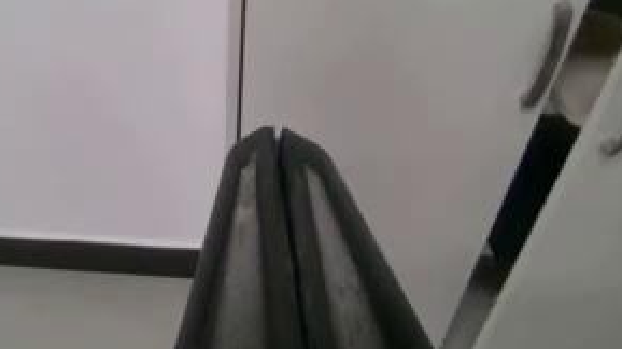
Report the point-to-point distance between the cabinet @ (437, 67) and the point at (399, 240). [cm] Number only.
22.7

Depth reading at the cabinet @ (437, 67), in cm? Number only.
61.0

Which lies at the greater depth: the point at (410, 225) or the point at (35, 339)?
point at (35, 339)

